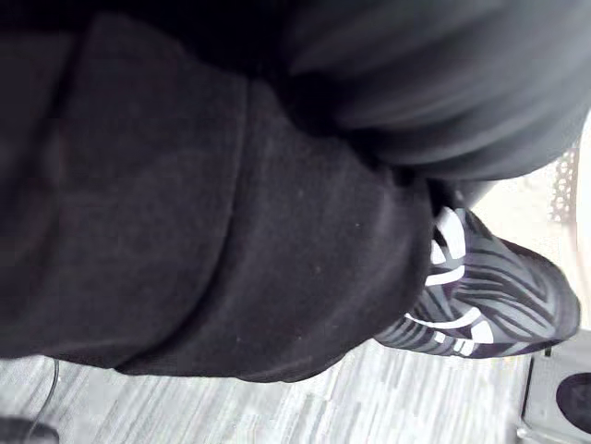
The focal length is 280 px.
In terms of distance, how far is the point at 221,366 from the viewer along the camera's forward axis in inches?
2.69

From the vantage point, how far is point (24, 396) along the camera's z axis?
18.24 inches

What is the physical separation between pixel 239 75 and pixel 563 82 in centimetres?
5.1

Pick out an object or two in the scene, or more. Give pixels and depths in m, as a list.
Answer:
- black cloth (232, 232): 0.050 m

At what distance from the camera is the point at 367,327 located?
83 mm

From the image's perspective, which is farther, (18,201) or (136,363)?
(136,363)

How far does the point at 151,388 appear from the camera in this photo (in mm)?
580

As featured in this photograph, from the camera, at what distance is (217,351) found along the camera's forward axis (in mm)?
62

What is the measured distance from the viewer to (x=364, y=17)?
45 mm

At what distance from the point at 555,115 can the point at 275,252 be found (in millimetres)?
56

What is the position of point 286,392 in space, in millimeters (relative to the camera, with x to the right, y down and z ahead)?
(-47, 456, 788)

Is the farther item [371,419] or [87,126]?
[371,419]

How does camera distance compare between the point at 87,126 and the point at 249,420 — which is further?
the point at 249,420

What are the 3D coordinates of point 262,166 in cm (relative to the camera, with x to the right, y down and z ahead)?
(-0.7, -1.1, 4.9)

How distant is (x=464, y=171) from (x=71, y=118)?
76 mm

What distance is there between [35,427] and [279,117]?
0.712 m

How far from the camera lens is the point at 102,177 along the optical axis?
1.56 inches

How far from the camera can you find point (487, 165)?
64 mm
